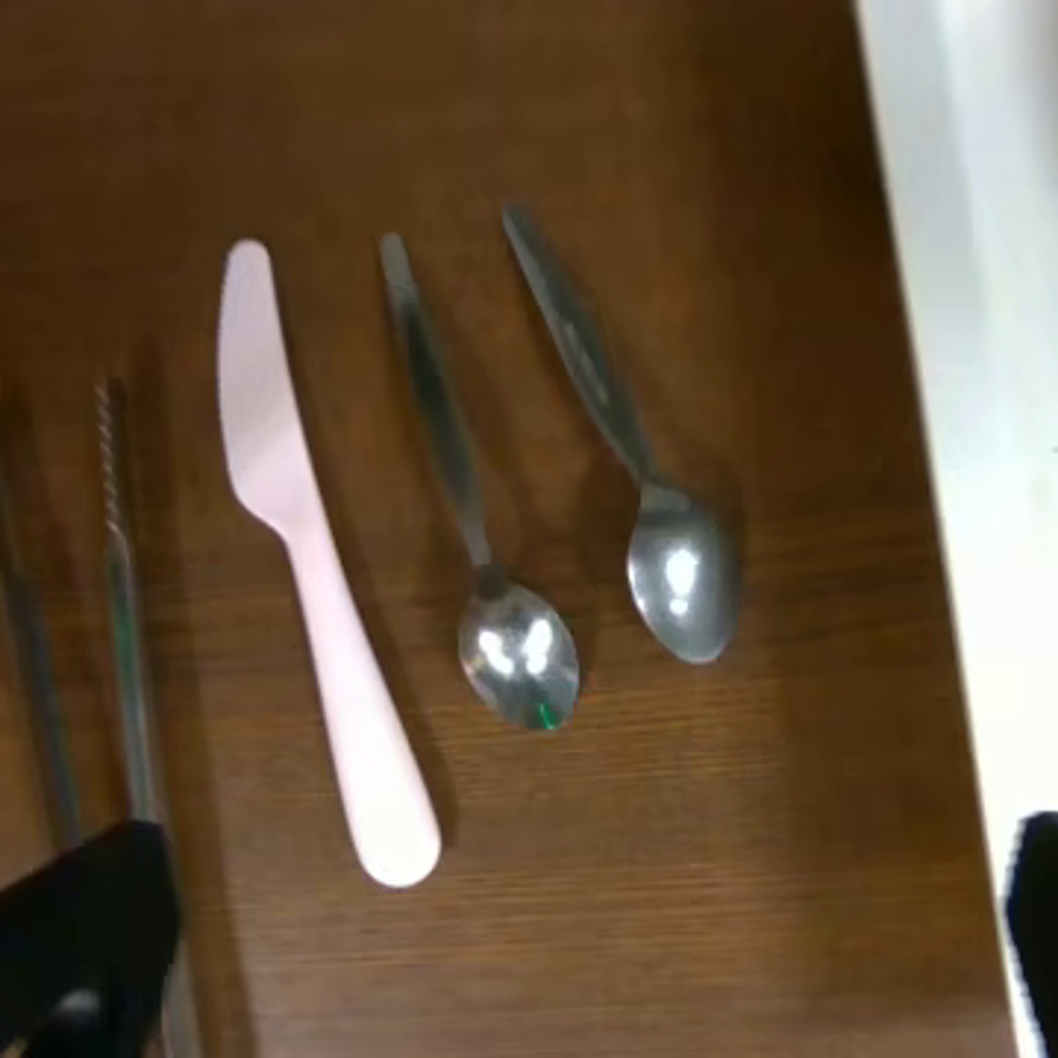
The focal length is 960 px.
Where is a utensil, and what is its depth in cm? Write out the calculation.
Position in the image: (265, 445)
Opposite edges: (223, 280), (403, 886)
Span in the image = sqrt((403 - 223)^2 + (886 - 280)^2) = 632 px
Actual span: about 16.6 cm
Distance = focal length * actual span / span in the image = 960 * 16.6 / 632 = 25.2 cm
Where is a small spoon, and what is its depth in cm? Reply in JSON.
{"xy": [515, 636], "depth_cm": 24.0}
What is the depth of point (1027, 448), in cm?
24.0
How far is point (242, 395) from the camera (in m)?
0.254
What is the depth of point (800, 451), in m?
0.245
